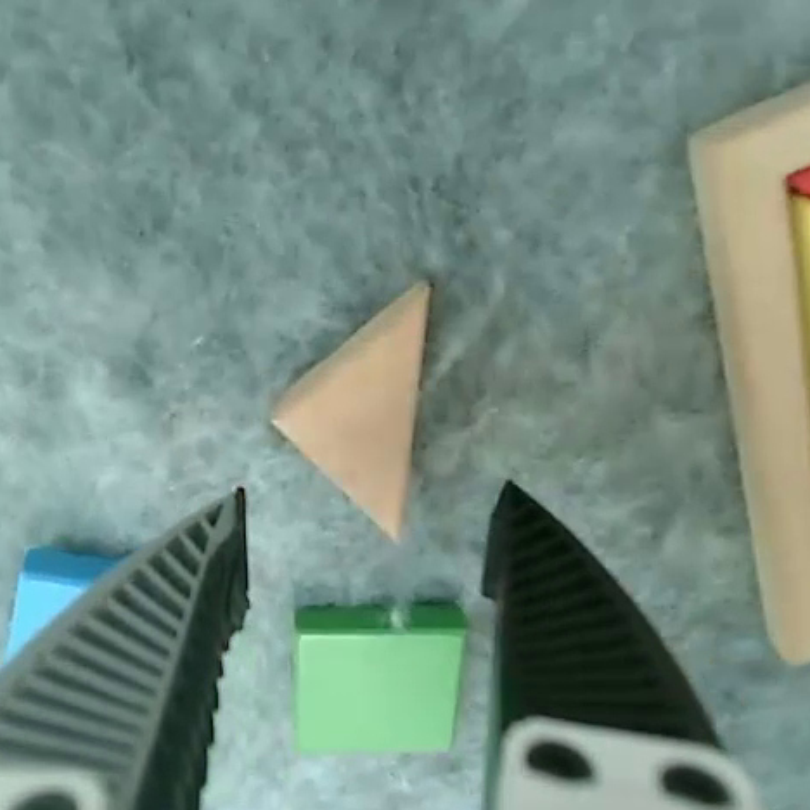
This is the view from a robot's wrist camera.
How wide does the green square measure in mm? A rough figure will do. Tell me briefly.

In reality, the green square is 34 millimeters wide.

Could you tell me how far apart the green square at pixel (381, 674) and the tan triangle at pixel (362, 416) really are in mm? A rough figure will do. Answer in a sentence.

The tan triangle lies at a distance from the green square of about 61 millimeters.

